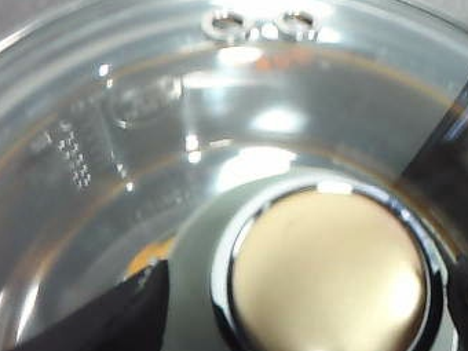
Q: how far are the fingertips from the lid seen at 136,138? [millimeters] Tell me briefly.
The gap between the jaw tips and the lid seen at 136,138 is about 117 mm.

